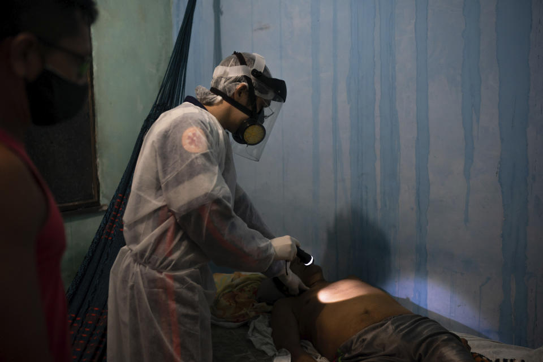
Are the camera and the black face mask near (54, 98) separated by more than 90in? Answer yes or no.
No
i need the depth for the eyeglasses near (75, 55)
91.9cm
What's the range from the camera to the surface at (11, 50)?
83.6cm
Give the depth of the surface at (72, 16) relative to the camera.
91.2cm
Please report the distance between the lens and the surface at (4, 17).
82.8cm
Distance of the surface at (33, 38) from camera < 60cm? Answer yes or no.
No
